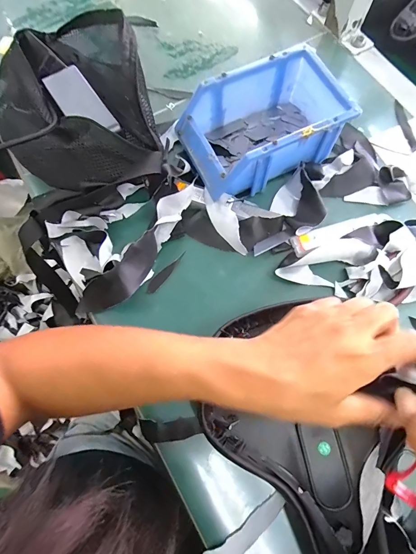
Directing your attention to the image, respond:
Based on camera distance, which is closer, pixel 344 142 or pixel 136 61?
pixel 136 61

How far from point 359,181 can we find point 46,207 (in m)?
0.39

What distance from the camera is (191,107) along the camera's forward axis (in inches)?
14.84

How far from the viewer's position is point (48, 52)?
0.40 metres

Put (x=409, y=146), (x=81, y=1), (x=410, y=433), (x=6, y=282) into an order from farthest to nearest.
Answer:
(x=6, y=282) → (x=81, y=1) → (x=409, y=146) → (x=410, y=433)

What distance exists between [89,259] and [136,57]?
234 millimetres

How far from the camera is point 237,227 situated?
37.0cm

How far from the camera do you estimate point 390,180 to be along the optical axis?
38.7 centimetres

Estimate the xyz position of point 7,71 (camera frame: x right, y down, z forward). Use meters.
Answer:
(-0.262, -0.269, 0.413)

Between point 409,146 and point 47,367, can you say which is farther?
point 409,146

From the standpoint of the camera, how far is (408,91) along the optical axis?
46.7 cm

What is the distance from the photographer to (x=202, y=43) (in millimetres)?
487

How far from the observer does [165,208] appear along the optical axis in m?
0.37

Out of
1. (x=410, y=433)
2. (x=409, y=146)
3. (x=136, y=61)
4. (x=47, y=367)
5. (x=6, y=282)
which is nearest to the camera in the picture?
(x=410, y=433)

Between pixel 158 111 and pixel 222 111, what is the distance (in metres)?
0.10

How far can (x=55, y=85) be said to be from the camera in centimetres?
40.1

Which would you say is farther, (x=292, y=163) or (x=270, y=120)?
(x=270, y=120)

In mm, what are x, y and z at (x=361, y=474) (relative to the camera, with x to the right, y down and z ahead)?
(122, 157, 250)

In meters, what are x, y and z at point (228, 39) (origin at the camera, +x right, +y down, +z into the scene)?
(0.035, -0.418, 0.555)

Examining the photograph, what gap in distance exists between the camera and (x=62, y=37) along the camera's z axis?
460mm

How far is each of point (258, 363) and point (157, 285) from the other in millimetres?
186

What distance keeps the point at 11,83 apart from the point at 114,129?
0.18 metres

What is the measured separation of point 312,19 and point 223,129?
10.27 inches
